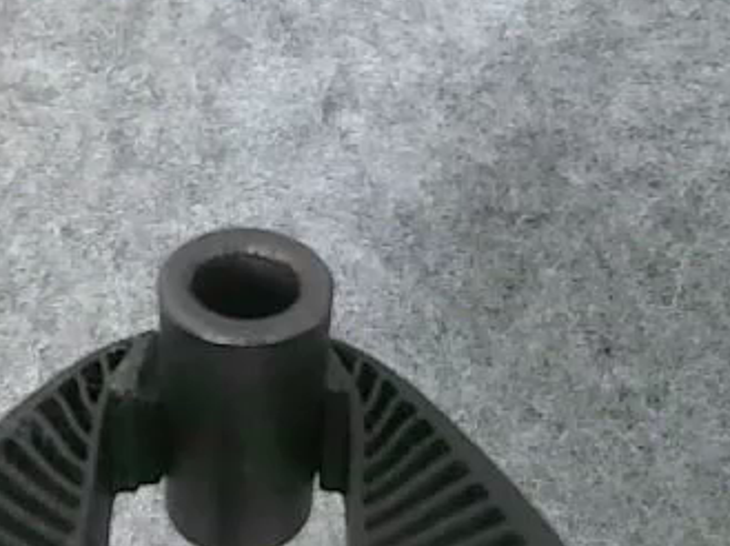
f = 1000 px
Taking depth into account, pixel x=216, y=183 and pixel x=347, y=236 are 34 millimeters apart.
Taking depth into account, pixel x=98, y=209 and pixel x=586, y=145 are 112 millimeters apart.
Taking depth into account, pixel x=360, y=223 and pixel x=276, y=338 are 118 millimeters apart.
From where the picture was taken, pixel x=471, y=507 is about 101 millimeters away.
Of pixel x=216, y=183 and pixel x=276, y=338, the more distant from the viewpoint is pixel x=216, y=183.
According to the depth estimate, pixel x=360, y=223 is 224 millimeters from the camera.
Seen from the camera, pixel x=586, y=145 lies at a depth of 222 millimeters.
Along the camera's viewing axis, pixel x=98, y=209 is 233 millimeters out.
